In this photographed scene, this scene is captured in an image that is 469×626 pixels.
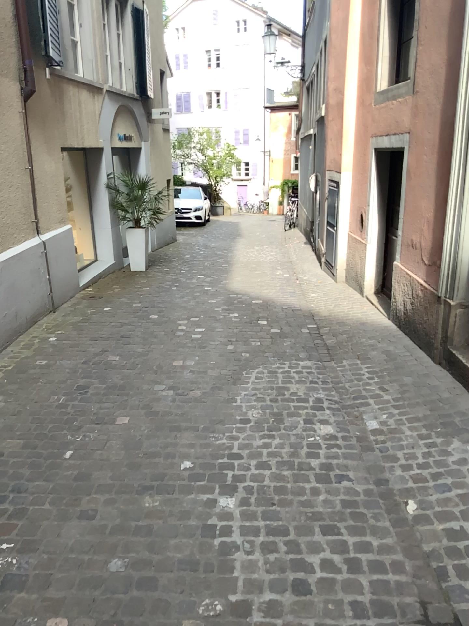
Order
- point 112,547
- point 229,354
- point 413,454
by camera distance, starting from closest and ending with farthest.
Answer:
point 112,547
point 413,454
point 229,354

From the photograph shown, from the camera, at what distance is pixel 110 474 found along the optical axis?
268 centimetres

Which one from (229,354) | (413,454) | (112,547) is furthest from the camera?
(229,354)

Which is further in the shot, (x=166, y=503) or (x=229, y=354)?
(x=229, y=354)

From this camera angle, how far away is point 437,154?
151 inches

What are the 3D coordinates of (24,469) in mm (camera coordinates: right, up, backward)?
(-1102, -860, -2732)

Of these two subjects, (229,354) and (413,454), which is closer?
(413,454)

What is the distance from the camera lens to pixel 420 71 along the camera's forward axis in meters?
3.89

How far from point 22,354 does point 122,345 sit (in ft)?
2.76

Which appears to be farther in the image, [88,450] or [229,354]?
[229,354]

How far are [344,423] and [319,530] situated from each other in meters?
1.04

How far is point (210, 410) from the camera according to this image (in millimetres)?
3424

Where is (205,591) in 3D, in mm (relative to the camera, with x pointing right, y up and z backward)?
(-106, -1071, -1945)

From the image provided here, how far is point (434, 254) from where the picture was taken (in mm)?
3895

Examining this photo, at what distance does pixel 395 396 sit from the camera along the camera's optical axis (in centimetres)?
353

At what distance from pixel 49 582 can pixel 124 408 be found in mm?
1502

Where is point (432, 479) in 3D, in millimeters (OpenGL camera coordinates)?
(1000, -870, -2605)

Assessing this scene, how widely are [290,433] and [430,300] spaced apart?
163 centimetres

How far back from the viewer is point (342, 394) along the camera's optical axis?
3650mm

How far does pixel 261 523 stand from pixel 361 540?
0.44 metres

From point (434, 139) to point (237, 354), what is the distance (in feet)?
7.52

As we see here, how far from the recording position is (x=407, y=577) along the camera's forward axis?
2.01 m

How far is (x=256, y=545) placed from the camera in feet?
7.19
